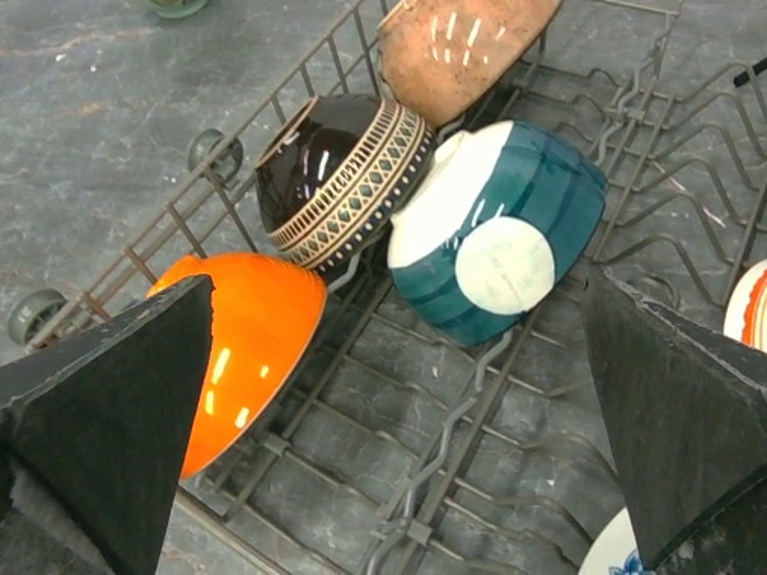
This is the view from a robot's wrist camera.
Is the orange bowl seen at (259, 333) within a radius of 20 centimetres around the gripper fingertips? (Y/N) Y
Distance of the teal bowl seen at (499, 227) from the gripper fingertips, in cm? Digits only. 12.9
